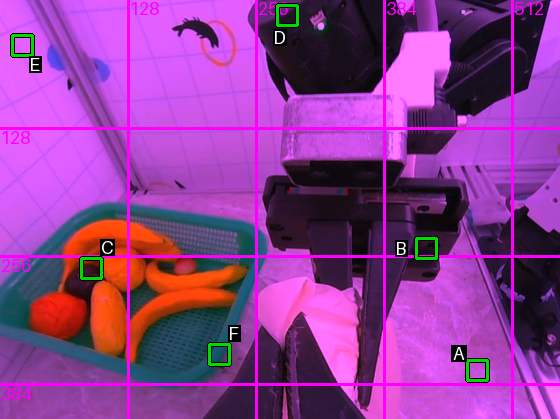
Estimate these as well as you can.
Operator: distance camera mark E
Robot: Estimated at 22.6 in.
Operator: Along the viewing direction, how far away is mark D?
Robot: Approximately 6.5 in.
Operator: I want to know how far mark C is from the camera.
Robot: I'd say 22.4 in.
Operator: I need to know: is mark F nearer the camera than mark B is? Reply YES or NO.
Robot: NO
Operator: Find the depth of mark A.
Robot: About 17.4 in from the camera.
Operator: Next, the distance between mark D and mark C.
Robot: Straight line: 21.7 in.
